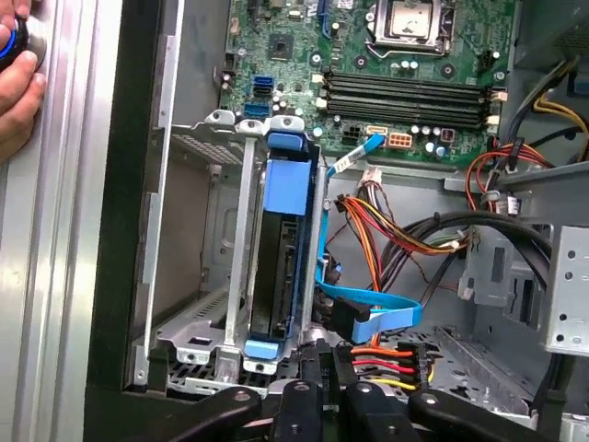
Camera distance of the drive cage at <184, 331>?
Depth: 20.7 centimetres.
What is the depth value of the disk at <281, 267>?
The camera is 19.0 centimetres from the disk at <281, 267>.
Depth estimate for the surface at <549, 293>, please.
It's 17.5 centimetres away.
